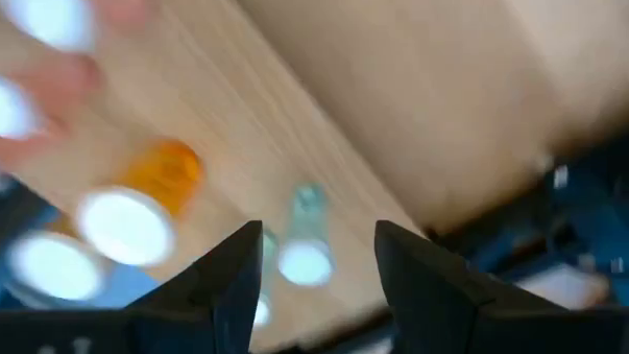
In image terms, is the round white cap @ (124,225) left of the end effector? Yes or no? Yes.
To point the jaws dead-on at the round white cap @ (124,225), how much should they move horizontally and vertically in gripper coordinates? You'd move 94 mm left and 26 mm down.
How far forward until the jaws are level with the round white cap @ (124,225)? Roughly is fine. About 51 mm, forward only.
